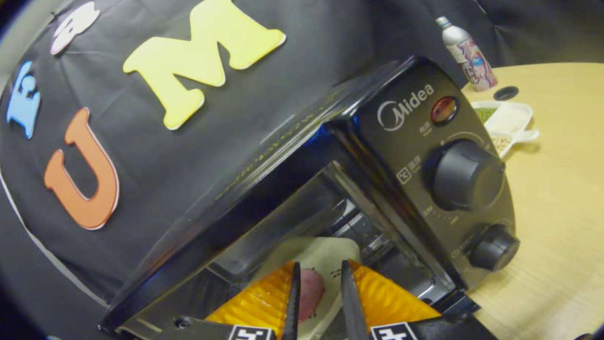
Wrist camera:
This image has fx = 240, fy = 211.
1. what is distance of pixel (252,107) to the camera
0.479 m.
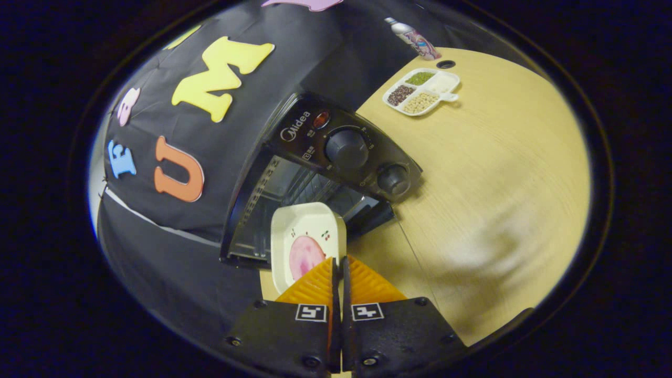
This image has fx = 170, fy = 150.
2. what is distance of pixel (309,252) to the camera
0.183 m.
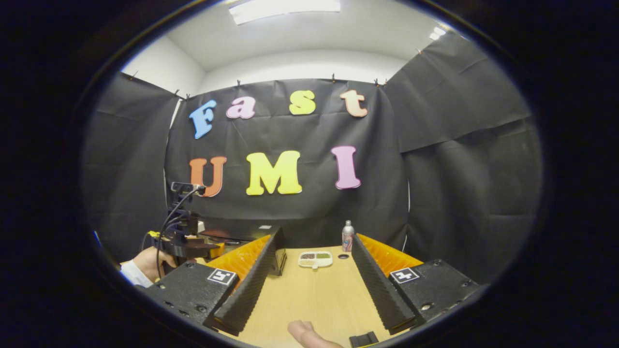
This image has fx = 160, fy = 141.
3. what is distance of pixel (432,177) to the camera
0.668 m.
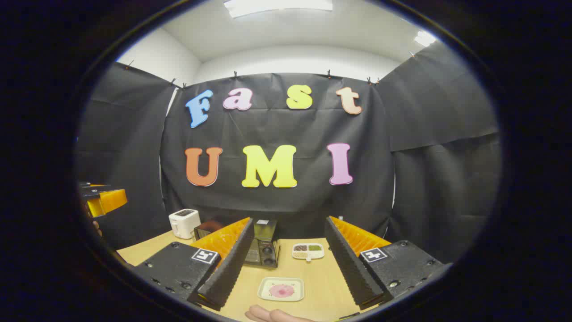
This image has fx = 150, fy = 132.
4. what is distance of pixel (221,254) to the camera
0.074 m.
